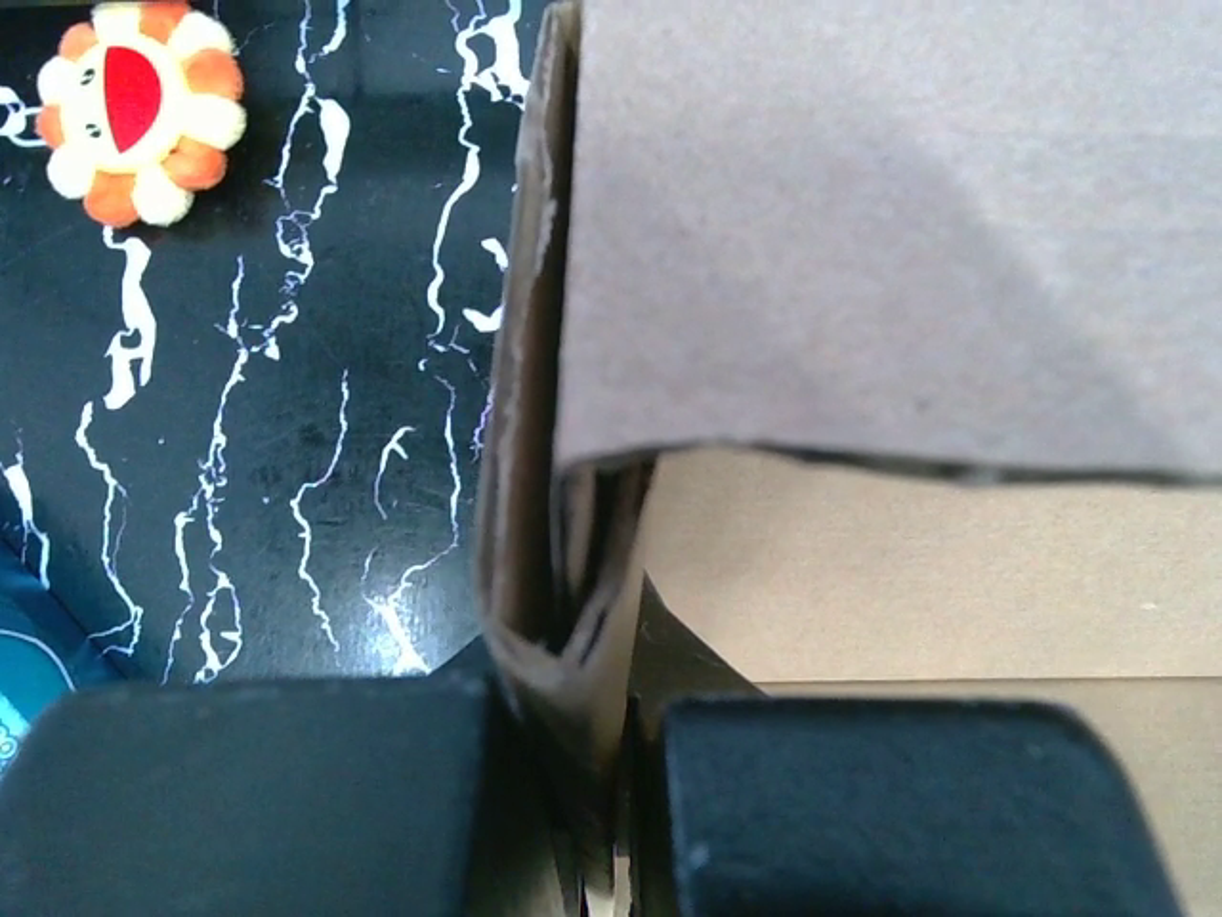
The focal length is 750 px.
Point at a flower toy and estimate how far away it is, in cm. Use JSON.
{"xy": [142, 115], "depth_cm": 20.7}
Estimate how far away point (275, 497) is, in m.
0.215
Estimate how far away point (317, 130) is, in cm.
23.0
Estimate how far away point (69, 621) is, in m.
0.206
